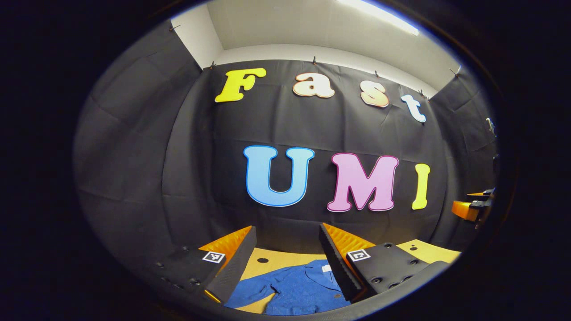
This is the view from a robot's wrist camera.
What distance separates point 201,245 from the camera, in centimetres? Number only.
61.8
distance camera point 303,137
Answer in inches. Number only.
26.6
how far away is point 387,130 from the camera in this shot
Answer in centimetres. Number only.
58.7
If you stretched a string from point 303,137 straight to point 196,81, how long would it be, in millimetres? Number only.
902
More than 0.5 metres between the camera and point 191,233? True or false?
True.
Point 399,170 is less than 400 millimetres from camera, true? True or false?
False.
